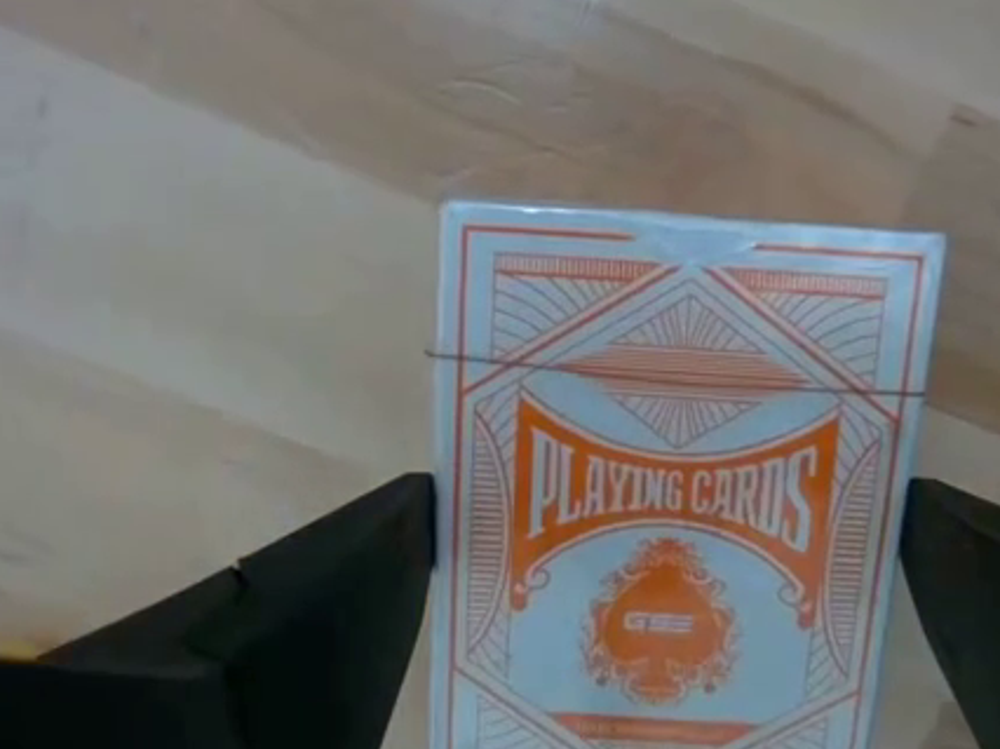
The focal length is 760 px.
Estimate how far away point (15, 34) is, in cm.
11.1
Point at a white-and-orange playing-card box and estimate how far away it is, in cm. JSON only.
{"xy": [684, 353], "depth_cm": 10.2}
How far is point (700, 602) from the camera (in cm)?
10.9
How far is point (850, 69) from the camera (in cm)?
11.2
